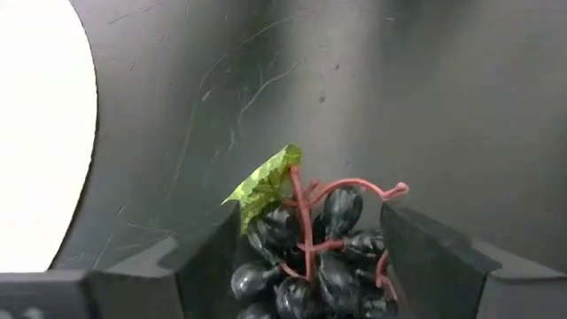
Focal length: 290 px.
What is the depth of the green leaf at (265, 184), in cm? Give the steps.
True size ≈ 1.7 cm
Edges: (253, 172), (278, 198)
Apparent size = √((278 - 253)² + (198 - 172)²) = 36 px
Distance = focal length × true size / apparent size = 290 × 1.7 / 36 = 13.7 cm
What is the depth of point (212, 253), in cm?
7.6
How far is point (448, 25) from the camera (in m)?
0.19
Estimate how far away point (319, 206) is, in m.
0.16
